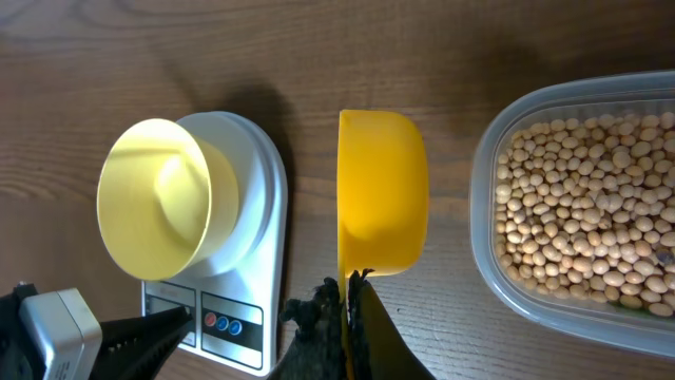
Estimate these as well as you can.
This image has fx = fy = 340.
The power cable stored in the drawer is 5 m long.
how far behind the surface at <652, 116>, depth-wise, is the table at pixel <422, 53>? In mm, please. 98 millimetres
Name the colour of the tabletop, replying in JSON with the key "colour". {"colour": "brown"}
The bowl at pixel <159, 201> closer than 400 millimetres to the lens? Yep
Camera distance of the scale at pixel <265, 179>? In mm, please. 269 millimetres
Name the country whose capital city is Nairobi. Kenya
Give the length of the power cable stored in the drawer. 5 m
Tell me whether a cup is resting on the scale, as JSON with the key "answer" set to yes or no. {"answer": "yes"}
How far from the camera would you say the beans at pixel <591, 201> is? In mm, please. 169 millimetres
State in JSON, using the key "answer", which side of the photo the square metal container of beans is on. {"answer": "The container of beans is on the right, but it is clear plastic with rounded corners, not square metal."}
